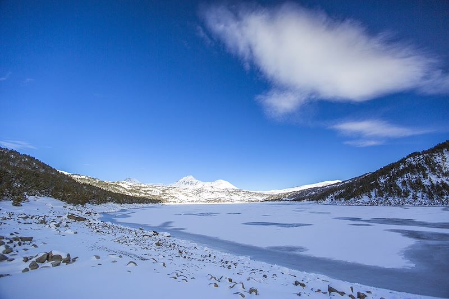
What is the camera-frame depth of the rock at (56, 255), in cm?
566.0
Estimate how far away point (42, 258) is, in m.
5.496
